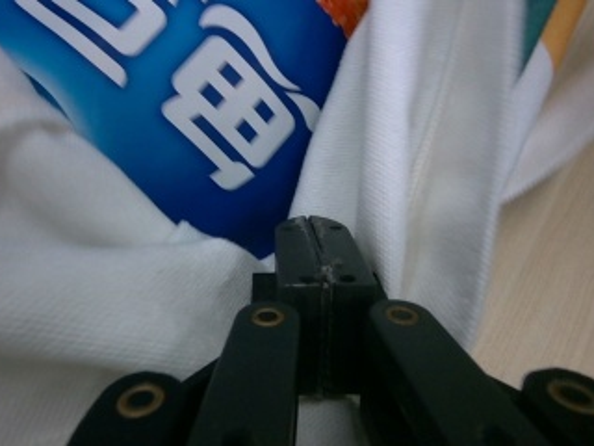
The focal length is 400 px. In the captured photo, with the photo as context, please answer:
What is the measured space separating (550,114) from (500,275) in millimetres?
85

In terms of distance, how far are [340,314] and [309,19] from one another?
79mm

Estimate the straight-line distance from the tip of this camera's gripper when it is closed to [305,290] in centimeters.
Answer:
3.5

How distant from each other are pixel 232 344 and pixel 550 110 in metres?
0.20

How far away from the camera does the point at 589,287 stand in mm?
167

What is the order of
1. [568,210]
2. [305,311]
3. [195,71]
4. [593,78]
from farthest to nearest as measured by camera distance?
[593,78] → [568,210] → [195,71] → [305,311]

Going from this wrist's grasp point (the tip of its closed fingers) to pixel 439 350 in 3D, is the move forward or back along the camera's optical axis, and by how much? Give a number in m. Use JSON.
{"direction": "back", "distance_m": 0.051}

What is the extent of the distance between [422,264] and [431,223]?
1.1cm

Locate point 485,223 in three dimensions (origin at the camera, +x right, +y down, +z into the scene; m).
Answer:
(0.045, 0.000, 0.100)

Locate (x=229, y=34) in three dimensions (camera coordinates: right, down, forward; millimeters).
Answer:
(-17, -48, 101)

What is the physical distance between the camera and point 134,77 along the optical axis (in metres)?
0.10

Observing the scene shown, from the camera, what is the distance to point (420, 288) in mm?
111

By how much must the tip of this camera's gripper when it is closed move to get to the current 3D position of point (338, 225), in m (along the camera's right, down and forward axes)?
(0.007, -0.007, -0.010)

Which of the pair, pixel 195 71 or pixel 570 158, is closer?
pixel 195 71

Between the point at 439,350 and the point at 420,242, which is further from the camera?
the point at 420,242

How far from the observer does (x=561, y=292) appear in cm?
16.4

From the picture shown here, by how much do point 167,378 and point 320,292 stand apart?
1.29 inches

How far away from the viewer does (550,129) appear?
0.19 meters

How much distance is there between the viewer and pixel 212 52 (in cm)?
10.1

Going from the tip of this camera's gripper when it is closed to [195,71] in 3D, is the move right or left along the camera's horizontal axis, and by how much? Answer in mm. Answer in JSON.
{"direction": "left", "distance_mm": 29}

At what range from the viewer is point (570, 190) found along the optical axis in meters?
0.18

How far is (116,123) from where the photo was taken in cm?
9.9

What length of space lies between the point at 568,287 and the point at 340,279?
131 millimetres

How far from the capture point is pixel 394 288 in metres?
0.09

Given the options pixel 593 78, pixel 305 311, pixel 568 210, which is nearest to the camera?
pixel 305 311

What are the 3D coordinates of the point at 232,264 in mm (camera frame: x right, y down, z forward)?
(-16, 10, 99)
